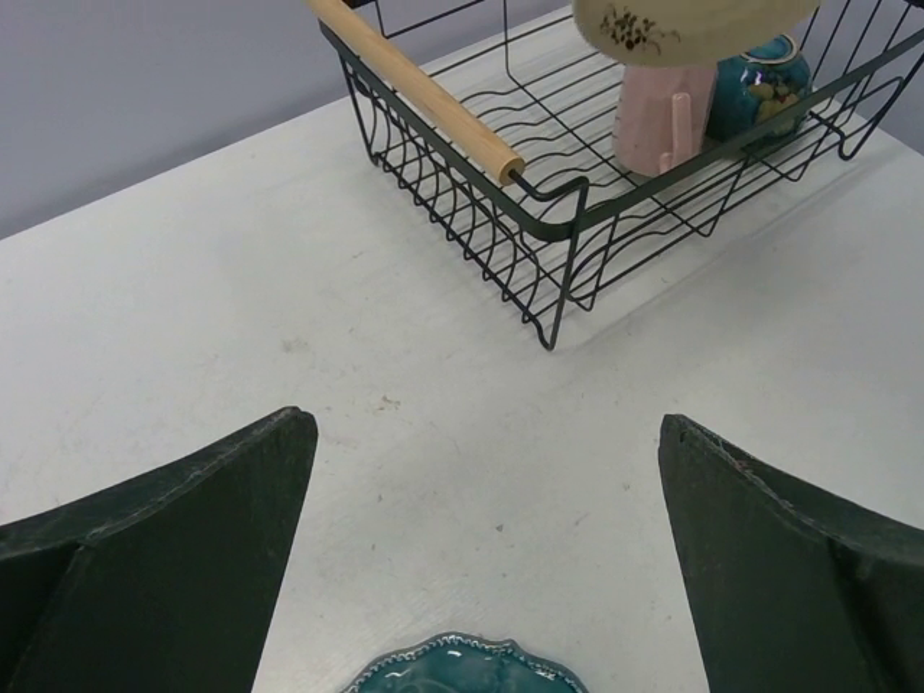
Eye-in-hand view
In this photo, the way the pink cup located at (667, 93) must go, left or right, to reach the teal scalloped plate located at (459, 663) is left.
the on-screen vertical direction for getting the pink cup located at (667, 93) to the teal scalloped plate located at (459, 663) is down
